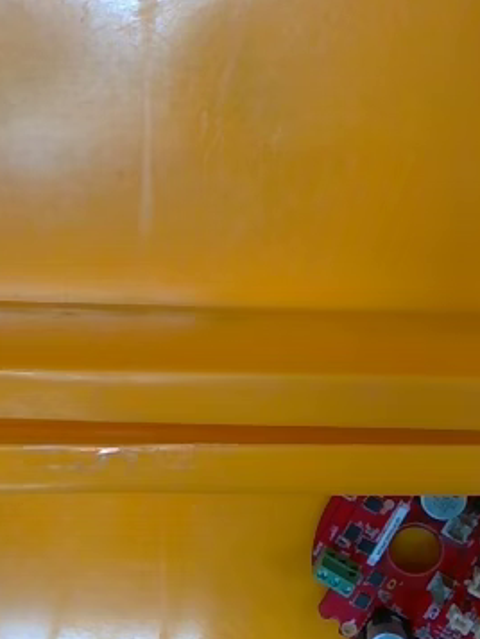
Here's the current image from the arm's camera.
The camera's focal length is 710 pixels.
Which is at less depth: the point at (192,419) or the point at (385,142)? point at (192,419)
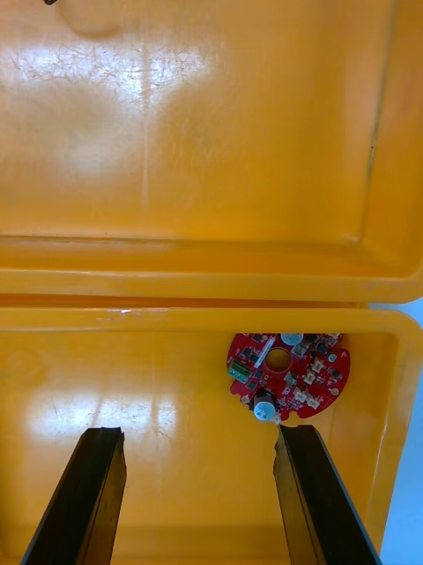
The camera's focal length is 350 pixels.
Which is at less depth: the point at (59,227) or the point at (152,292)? point at (152,292)
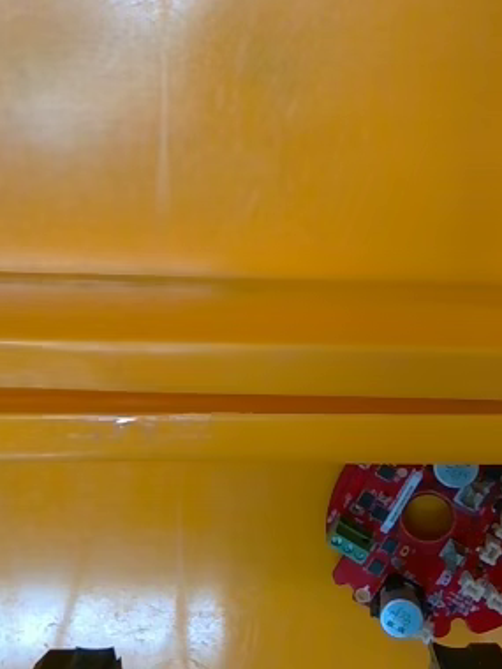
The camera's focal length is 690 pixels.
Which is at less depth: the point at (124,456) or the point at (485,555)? point at (124,456)
